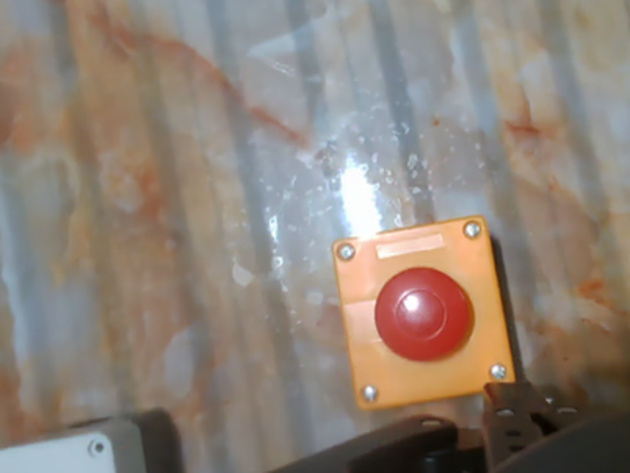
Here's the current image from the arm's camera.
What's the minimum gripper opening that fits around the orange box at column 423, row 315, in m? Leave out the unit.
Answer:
0.070
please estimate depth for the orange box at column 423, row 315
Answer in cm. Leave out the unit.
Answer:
29.7
